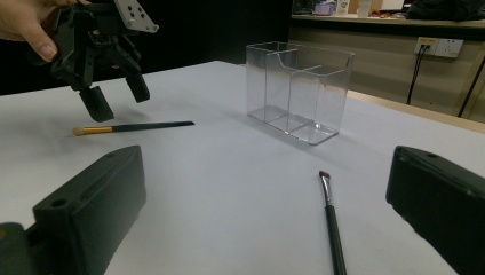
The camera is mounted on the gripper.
How wide must the gripper open to fit around the holder near (296, 73) in m? 0.129
Would you say the brush handle near (334, 236) or the holder near (296, 73) is farther from the camera? holder
